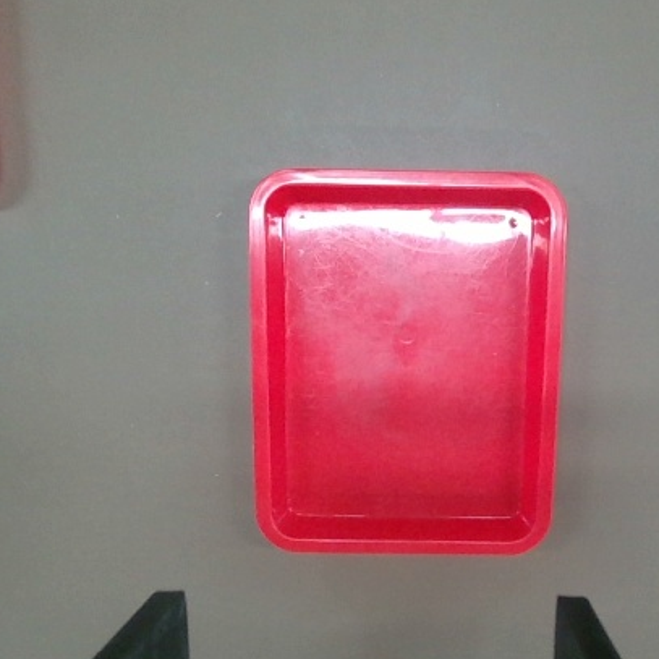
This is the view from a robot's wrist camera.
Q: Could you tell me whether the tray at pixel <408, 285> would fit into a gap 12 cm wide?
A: no
